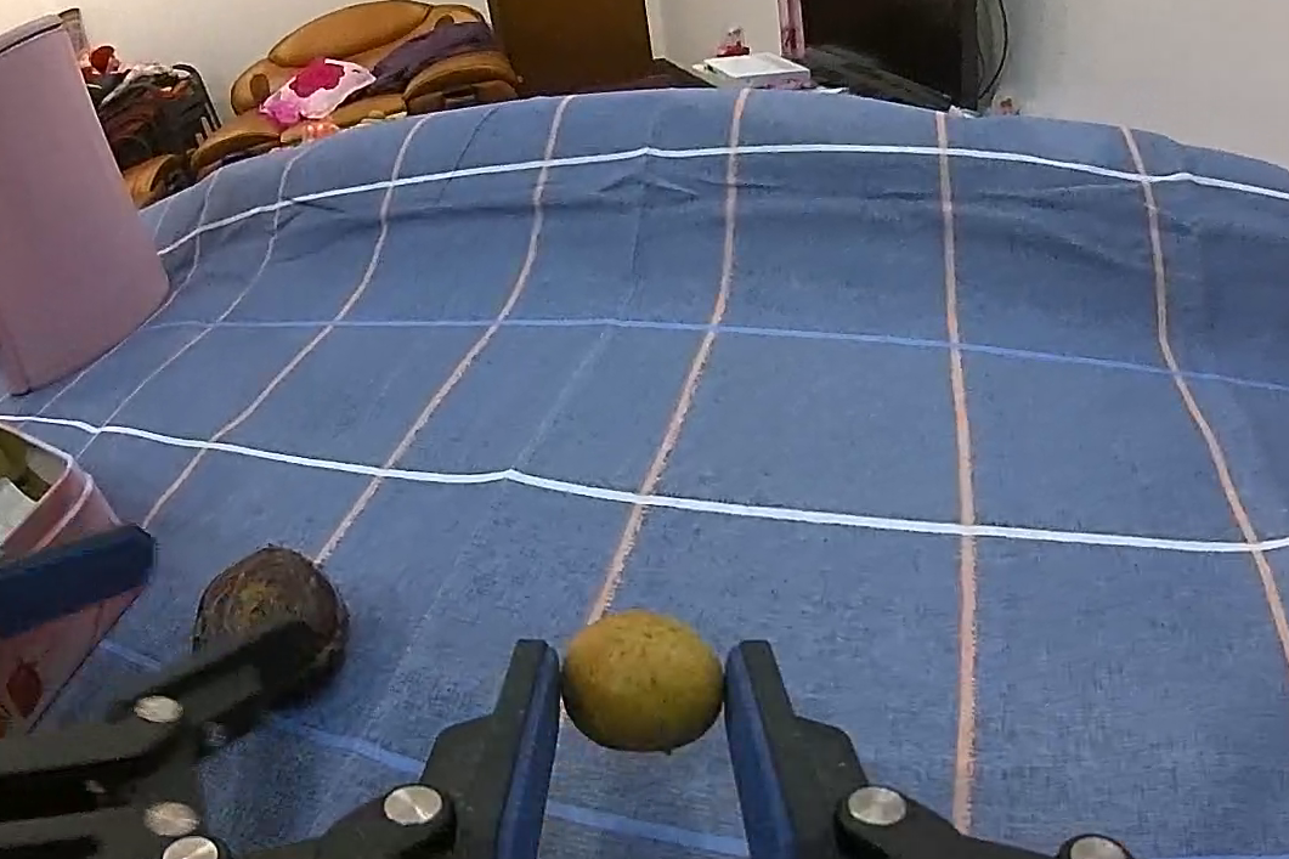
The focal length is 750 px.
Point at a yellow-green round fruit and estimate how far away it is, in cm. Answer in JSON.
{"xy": [637, 683], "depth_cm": 11.3}
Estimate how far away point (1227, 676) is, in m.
0.129
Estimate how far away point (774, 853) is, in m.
0.075
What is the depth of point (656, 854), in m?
0.132
